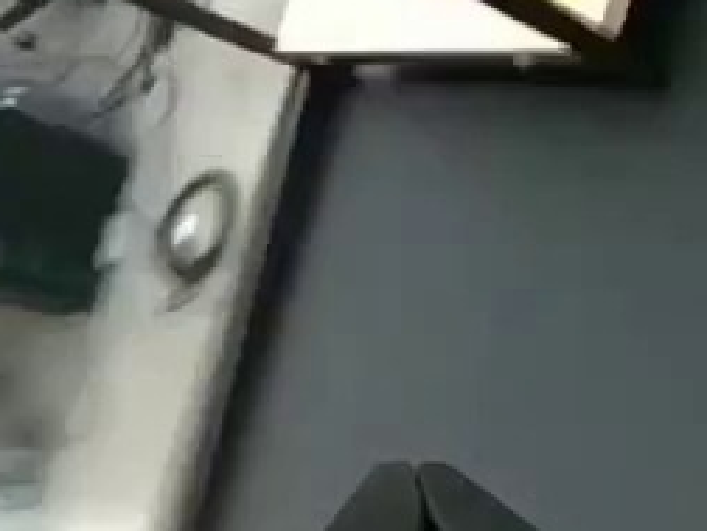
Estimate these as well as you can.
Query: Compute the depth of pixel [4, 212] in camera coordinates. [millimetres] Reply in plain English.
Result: The camera is 2316 millimeters from pixel [4, 212].
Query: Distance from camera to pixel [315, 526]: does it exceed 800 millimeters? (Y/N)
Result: N
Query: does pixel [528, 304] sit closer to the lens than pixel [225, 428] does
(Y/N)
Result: Y
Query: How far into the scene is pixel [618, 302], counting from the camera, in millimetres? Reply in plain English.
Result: Close to 340 millimeters.
